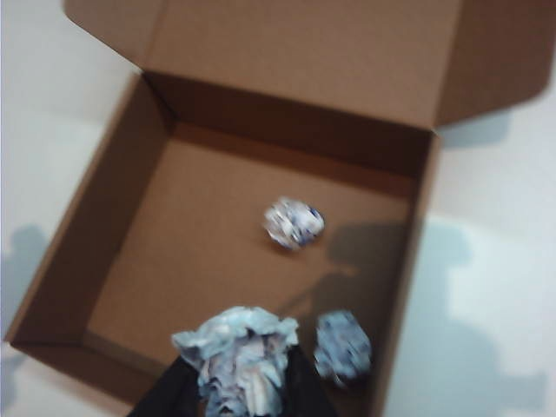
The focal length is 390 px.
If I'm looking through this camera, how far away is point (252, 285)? roughly 273 millimeters
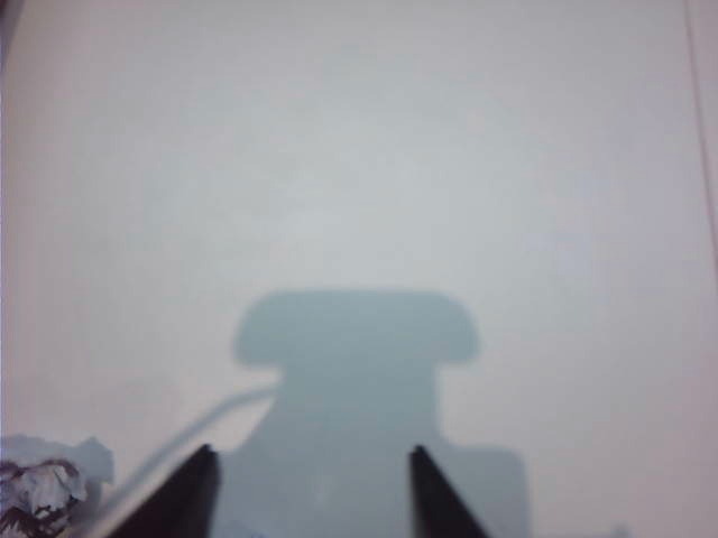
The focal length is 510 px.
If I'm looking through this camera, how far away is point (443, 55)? roughly 226 millimeters
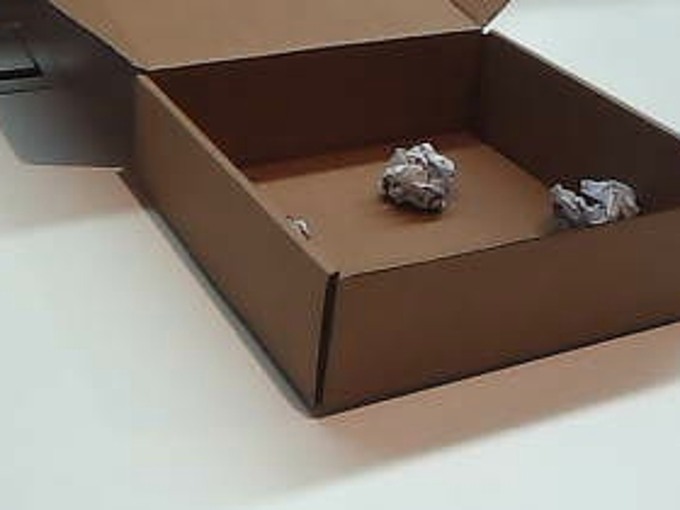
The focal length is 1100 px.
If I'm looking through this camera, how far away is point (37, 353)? roughly 420 millimeters
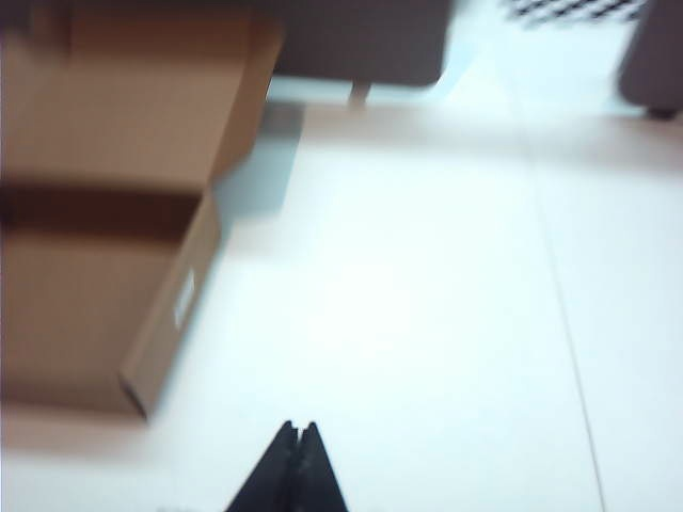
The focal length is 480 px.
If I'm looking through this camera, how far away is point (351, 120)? roughly 589 millimeters
